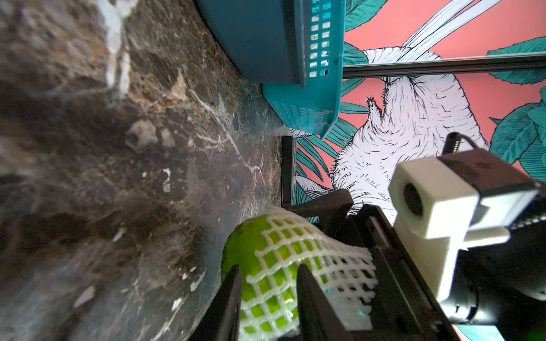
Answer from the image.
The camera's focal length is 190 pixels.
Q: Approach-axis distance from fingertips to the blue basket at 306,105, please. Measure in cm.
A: Around 20.4 cm.
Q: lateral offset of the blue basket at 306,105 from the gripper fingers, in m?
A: Right by 0.052 m.
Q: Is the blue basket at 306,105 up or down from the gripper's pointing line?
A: Up.
